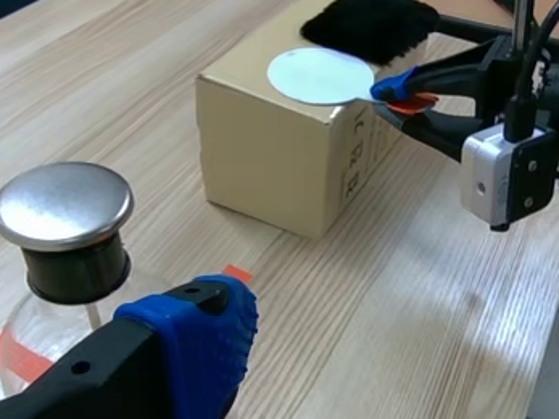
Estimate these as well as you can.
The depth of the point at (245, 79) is 423 millimeters.
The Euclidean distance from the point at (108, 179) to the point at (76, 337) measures 70 millimeters.
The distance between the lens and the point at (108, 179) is 265 millimeters.
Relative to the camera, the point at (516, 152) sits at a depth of 276 millimeters.
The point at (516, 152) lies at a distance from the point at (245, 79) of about 201 millimeters.
